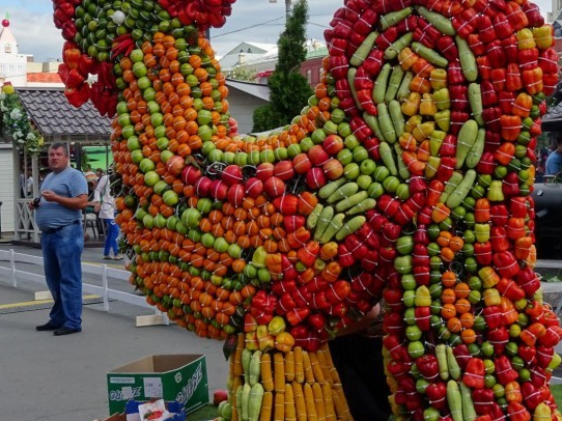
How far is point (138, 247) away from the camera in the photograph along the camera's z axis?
17.6ft

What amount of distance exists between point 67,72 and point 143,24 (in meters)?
0.62

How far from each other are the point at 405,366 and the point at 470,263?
63 centimetres

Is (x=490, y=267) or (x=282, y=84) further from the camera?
(x=282, y=84)

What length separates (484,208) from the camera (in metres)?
4.41

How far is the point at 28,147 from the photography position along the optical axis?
18598 millimetres

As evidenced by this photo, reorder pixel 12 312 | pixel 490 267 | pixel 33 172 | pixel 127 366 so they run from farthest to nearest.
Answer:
pixel 33 172, pixel 12 312, pixel 127 366, pixel 490 267

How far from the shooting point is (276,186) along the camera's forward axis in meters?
4.76

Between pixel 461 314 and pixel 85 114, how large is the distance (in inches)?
641

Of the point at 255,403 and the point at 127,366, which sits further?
the point at 127,366

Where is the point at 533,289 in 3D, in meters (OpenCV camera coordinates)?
(1.31, 0.41, 4.48)

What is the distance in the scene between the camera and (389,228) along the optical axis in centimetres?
452

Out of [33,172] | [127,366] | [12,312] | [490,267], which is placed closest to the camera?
[490,267]

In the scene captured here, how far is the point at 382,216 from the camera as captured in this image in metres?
4.56

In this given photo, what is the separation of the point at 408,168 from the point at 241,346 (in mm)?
1374

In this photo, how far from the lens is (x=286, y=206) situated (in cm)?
472

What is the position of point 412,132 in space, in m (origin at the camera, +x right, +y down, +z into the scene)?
(0.69, -0.41, 4.52)

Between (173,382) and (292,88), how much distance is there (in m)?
6.68

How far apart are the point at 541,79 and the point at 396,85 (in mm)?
741

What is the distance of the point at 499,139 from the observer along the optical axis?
4403mm

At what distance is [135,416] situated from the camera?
5387 millimetres

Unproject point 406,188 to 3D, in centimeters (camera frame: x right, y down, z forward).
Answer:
(65, -12, 450)
